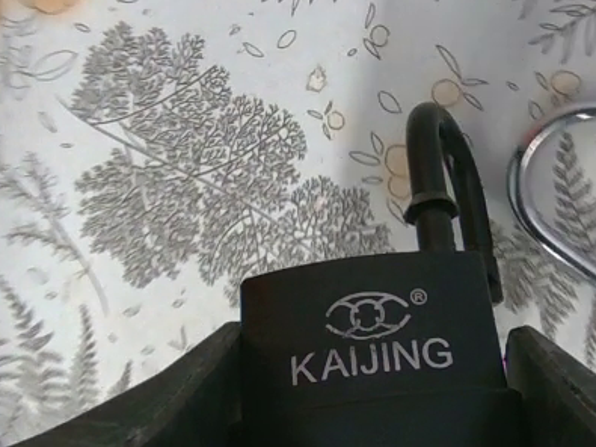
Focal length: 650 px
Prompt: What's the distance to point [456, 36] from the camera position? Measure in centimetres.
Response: approximately 18.6 cm

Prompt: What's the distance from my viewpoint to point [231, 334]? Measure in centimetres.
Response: approximately 13.8 cm

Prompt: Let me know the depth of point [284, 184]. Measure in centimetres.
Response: approximately 21.7 cm

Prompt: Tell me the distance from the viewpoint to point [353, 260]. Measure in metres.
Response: approximately 0.139 m

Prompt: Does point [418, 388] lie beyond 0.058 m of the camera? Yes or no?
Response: yes

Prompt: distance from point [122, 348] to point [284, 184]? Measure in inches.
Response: approximately 3.7 in

